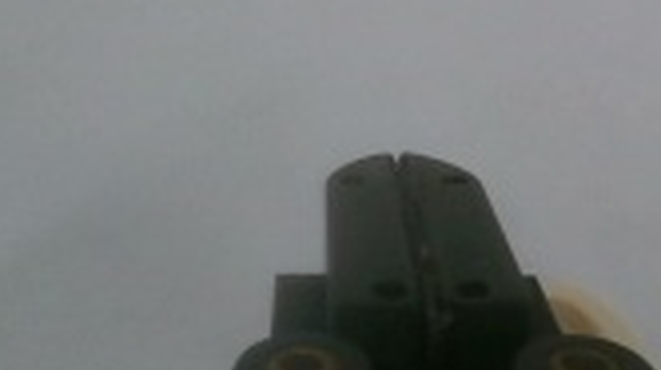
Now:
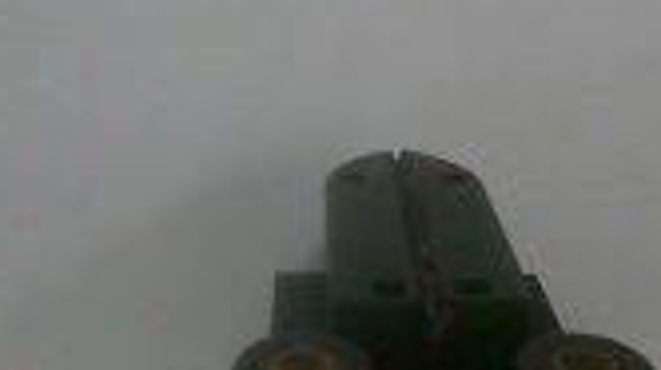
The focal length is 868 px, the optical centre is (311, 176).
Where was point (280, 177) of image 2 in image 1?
out of view
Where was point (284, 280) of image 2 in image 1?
on the gripper
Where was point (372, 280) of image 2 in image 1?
on the gripper
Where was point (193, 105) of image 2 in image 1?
out of view
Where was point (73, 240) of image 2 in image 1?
out of view
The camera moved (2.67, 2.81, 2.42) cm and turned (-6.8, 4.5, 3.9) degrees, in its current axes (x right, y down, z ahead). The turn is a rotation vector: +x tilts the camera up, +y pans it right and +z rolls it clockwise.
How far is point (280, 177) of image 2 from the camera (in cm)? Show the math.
In image 1: out of view, so can't triangulate
Estimated depth ≈ 11.3 cm
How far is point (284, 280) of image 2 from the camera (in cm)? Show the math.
In image 1: it moves with the camera, so can't triangulate
Estimated depth ≈ 9.5 cm
